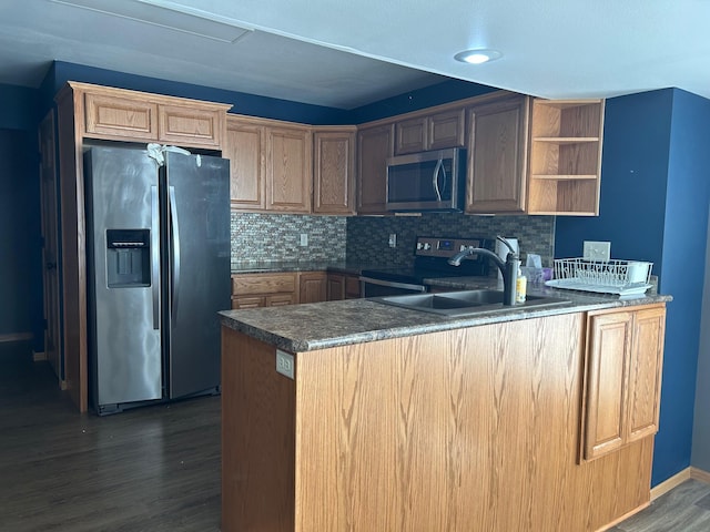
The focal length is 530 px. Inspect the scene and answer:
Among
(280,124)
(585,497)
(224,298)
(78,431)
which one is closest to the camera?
(585,497)

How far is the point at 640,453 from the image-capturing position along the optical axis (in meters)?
2.64

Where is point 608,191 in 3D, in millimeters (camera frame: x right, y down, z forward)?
(1399, -413, 2930)

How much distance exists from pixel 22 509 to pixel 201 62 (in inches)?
117

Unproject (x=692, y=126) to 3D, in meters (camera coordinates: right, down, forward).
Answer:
(1.77, -0.73, 2.78)

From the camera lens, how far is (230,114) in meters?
4.41

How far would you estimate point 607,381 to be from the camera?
2371mm

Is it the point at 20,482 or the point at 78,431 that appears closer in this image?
the point at 20,482

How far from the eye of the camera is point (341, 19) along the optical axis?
1806mm

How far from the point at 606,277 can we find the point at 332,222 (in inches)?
119

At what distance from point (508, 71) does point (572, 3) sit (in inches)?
31.0

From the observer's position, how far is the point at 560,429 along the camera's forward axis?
88.9 inches

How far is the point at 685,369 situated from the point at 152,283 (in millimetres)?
3269

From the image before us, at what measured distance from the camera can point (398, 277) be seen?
12.5ft

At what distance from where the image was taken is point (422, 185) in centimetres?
389

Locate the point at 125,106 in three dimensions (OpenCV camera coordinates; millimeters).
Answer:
(-1566, -1088, 3629)

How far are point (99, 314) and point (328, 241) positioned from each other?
241cm

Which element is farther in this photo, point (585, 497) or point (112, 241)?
point (112, 241)

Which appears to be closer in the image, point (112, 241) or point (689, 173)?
point (689, 173)

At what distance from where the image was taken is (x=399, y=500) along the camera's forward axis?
1767 millimetres

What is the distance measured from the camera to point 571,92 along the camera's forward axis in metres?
2.82

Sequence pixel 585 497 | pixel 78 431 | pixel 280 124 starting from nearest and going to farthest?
pixel 585 497
pixel 78 431
pixel 280 124

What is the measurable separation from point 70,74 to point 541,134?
3386 millimetres
